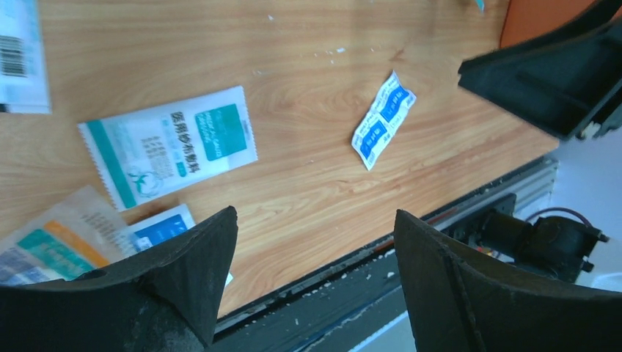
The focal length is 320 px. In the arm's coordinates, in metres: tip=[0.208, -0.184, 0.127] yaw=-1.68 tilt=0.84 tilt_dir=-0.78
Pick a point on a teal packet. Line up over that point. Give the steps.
Teal packet: at (163, 147)
Going straight down, the gripper lands at: (226, 167)
Gap right in the image ≈ -0.042 m
Gap up in the image ≈ 0.019 m
Image right, in the arm's axes = (cos(yaw), sin(yaw)) = (cos(-1.68), sin(-1.68)) = (-0.109, -0.994)
Image up, in the arm's axes = (-sin(yaw), cos(yaw)) = (0.994, -0.109)
Move = gap right * image right + gap up * image up = -0.042 * (-0.109, -0.994) + 0.019 * (0.994, -0.109) = (0.023, 0.040) m
Goal = tip + move = (0.208, -0.184) + (0.023, 0.040) = (0.231, -0.144) m
Length of the move = sqrt(0.023^2 + 0.040^2) = 0.046 m
Lined up already (within 0.02 m)? 0.046 >= 0.02, so no
